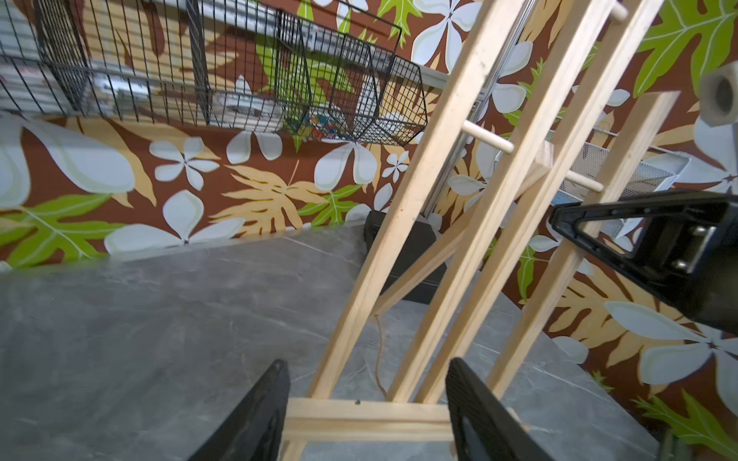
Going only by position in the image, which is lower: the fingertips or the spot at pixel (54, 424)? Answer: In the image, the spot at pixel (54, 424) appears lower than the fingertips.
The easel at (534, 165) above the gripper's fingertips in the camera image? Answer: Yes.
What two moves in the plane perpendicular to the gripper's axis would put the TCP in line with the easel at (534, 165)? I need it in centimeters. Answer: The in-plane displacement from the gripper axis to the easel at (534, 165) amounts to 10.2 centimeters right and 4.9 centimeters up.
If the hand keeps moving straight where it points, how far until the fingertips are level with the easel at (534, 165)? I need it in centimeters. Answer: The fingertips would come level with the easel at (534, 165) after a forward move of 9.4 centimeters.
